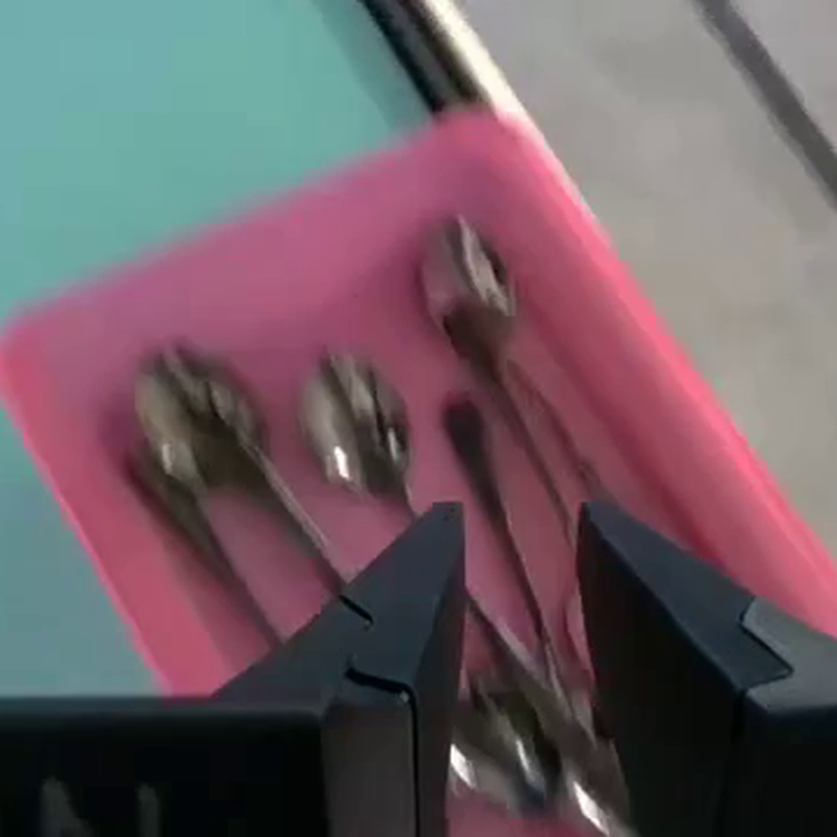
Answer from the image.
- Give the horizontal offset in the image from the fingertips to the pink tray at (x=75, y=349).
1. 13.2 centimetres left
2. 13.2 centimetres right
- 1
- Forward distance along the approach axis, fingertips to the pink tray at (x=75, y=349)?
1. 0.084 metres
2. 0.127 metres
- 2
